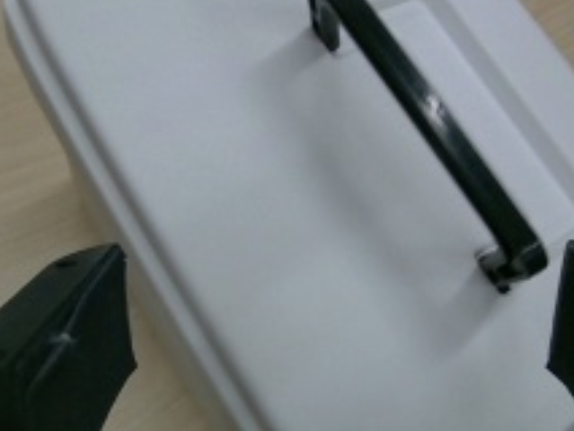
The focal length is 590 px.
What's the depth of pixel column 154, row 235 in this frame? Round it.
Pixel column 154, row 235 sits 7 inches from the camera.
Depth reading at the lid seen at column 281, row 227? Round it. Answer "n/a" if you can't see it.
From where the picture was taken, the lid seen at column 281, row 227 is about 7 inches away.
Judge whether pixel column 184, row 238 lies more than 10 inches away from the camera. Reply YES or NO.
NO
